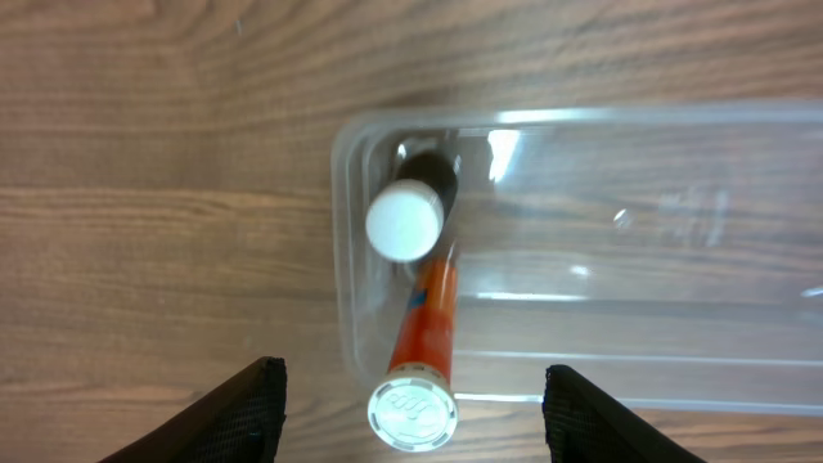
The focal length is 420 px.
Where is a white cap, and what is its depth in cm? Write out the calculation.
Position in the image: (404, 219)
Opposite edges: (376, 250), (434, 192)
Span in the image = sqrt((434 - 376)^2 + (250 - 192)^2) = 82 px
True span ≈ 3.2 cm
Depth = focal length * true span / span in the image = 420 * 3.2 / 82 = 16.4 cm
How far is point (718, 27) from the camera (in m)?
0.24
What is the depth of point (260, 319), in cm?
31.0
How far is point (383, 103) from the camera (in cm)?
26.3
